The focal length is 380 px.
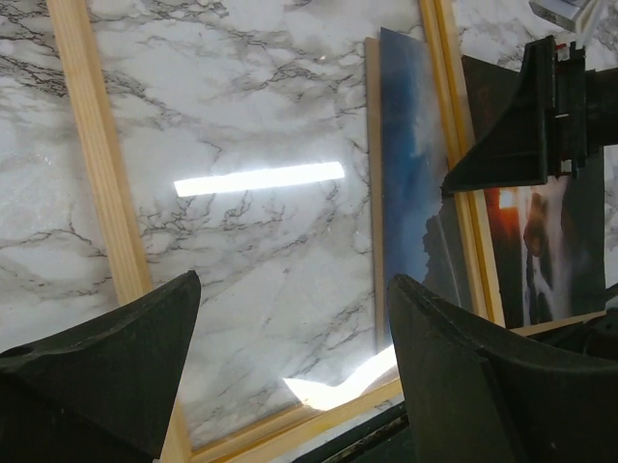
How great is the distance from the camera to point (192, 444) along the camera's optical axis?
0.865ft

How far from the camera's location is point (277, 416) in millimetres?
294

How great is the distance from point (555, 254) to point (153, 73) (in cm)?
48.7

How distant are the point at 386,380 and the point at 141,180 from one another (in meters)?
0.266

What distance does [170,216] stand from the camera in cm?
26.0

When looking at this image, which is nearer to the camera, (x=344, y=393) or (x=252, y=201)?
(x=252, y=201)

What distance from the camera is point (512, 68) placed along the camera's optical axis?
1.456ft

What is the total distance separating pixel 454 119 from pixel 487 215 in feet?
0.336

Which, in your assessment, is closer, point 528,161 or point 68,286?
point 68,286

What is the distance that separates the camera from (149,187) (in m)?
0.253

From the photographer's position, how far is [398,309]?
0.432ft

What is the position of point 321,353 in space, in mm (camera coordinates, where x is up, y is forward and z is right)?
(-98, 314, 8)

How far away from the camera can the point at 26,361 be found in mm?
66

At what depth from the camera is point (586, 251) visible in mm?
507

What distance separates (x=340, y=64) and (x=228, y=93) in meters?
0.109

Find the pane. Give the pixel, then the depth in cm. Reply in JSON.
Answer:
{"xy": [406, 174], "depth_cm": 35.9}

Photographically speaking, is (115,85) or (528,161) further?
(528,161)

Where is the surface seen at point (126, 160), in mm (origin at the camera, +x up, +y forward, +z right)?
(50, 247, -122)
